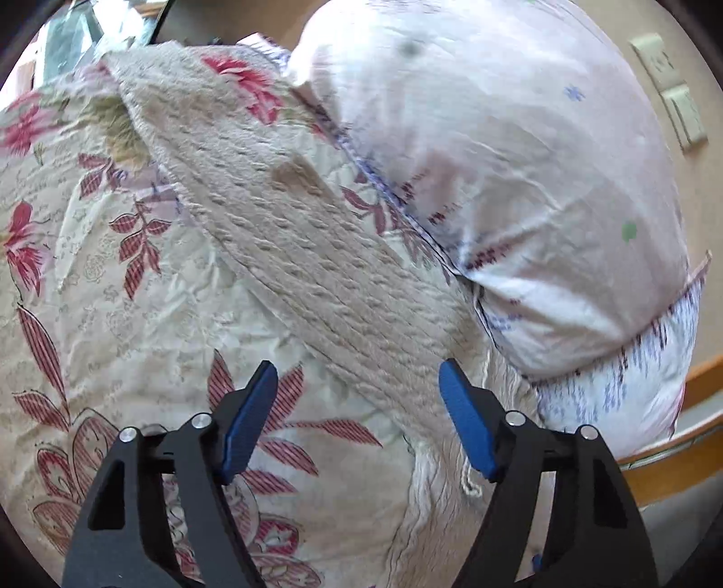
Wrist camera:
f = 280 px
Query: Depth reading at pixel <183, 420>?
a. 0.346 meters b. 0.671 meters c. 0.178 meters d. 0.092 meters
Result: d
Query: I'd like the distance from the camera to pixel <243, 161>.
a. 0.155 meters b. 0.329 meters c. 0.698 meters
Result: a
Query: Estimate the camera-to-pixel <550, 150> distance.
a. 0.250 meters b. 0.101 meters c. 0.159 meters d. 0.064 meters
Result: c
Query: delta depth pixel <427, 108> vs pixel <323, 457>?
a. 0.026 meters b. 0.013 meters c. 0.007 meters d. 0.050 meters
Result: d
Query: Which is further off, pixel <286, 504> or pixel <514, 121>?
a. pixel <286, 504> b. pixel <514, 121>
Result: b
